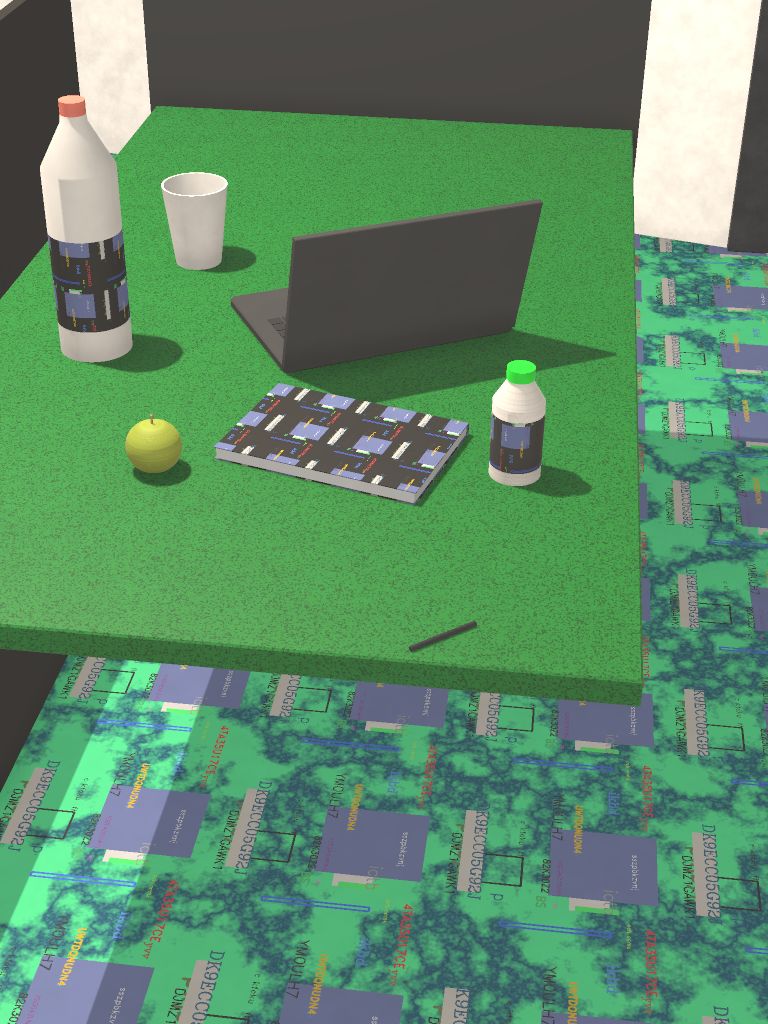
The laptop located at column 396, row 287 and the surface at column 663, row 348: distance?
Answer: The distance separating the laptop located at column 396, row 287 and the surface at column 663, row 348 is roughly 7.6 ft.
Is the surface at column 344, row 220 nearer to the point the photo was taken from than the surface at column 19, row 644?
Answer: No
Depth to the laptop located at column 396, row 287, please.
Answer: The laptop located at column 396, row 287 lies at roughly 5.9 ft from the camera.
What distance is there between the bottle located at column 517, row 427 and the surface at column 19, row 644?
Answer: The direct distance between the bottle located at column 517, row 427 and the surface at column 19, row 644 works out to 1.8 ft.
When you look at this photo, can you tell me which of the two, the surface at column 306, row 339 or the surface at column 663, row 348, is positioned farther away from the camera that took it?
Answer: Between the surface at column 306, row 339 and the surface at column 663, row 348, the more distant from the lens is the surface at column 663, row 348.
